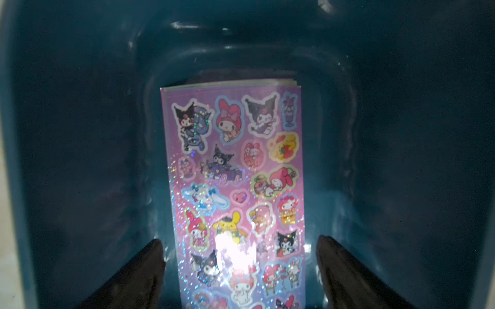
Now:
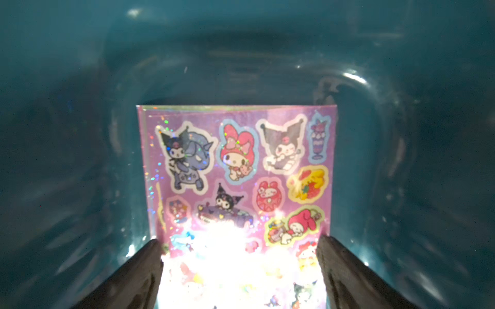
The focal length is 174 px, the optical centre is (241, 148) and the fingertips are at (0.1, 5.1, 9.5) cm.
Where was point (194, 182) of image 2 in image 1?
[198, 144]
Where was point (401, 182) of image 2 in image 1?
[355, 139]
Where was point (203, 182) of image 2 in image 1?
[204, 144]
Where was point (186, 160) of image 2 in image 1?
[192, 127]
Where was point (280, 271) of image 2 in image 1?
[265, 219]
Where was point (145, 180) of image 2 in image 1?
[165, 145]
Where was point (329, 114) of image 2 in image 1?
[295, 92]
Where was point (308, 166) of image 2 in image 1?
[282, 132]
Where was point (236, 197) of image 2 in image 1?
[228, 155]
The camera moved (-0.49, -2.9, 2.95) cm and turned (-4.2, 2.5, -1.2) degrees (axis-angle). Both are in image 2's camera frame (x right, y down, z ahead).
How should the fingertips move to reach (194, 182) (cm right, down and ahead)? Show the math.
Same point in image 1: (198, 144)
Lens distortion: small
With the camera's turn undone = (198, 144) rotated by (4.2, -2.5, 1.2) degrees = (190, 130)
Disparity in y = 130 - 182 = -52 px
Pixels from centre = 130 - 148 = -18 px
Depth = (focal length * move down - pixels from centre * move ahead) / disparity = (174 * (-2.9) - (-18) * 2.95) / (-52) = (-504.6 - (-53.1)) / (-52) = -451.5 / (-52) = 8.7 cm
Right of the camera = (x - centre x) * depth / focal length = (194 - 241) * 8.7 / 174 = -2.4 cm
Down from the camera = (y - centre y) * depth / focal length = (182 - 148) * 8.7 / 174 = 1.7 cm
From the fingertips = (right, down, depth) - fingertips = (-2.4, 1.7, 8.7) - (0.1, 5.1, 9.5) = (-2.5, -3.4, -0.8) cm
Would the fingertips close on that exact spot? no
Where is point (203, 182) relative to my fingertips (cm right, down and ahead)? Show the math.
Same point in image 1: (204, 144)
Lens distortion: small
With the camera's turn undone = (204, 144) rotated by (4.2, -2.5, 1.2) degrees = (196, 130)
Disparity in y = 130 - 182 = -52 px
Pixels from centre = 130 - 148 = -18 px
Depth = (focal length * move down - pixels from centre * move ahead) / disparity = (174 * (-2.9) - (-18) * 2.95) / (-52) = (-504.6 - (-53.1)) / (-52) = -451.5 / (-52) = 8.7 cm
Right of the camera = (x - centre x) * depth / focal length = (203 - 241) * 8.7 / 174 = -1.9 cm
Down from the camera = (y - centre y) * depth / focal length = (182 - 148) * 8.7 / 174 = 1.7 cm
From the fingertips = (right, down, depth) - fingertips = (-1.9, 1.7, 8.7) - (0.1, 5.1, 9.5) = (-2.0, -3.4, -0.8) cm
Would the fingertips close on that exact spot? no
